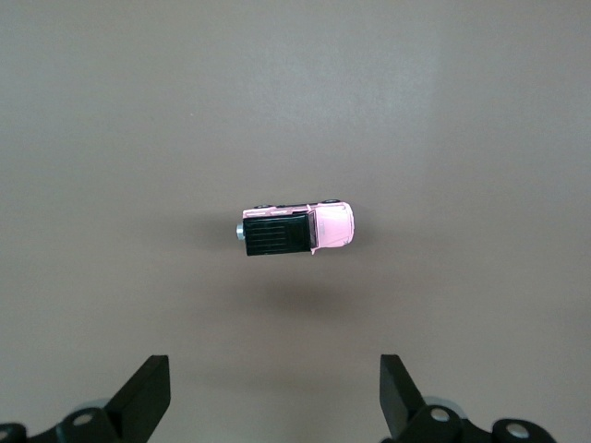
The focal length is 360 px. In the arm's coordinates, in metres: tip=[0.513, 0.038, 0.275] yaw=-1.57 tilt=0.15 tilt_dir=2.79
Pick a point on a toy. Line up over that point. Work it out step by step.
Toy: pixel (308, 226)
Spot straight below the gripper: (299, 235)
Gap right in the picture ≈ 0.010 m
Gap up in the picture ≈ 0.010 m
Picture right, in the arm's axes = (cos(yaw), sin(yaw)) = (cos(-1.57), sin(-1.57)) = (0.001, -1.000)
Picture up, in the arm's axes = (-sin(yaw), cos(yaw)) = (1.000, 0.001)
Move = gap right × picture right + gap up × picture up = 0.010 × (0.001, -1.000) + 0.010 × (1.000, 0.001) = (0.010, -0.010) m
Goal = tip + move = (0.513, 0.038) + (0.010, -0.010) = (0.523, 0.028) m
Distance to move = √(0.010² + (-0.010)²) = 0.014 m
Lined up already (within 0.02 m)? 0.014 < 0.02, so yes
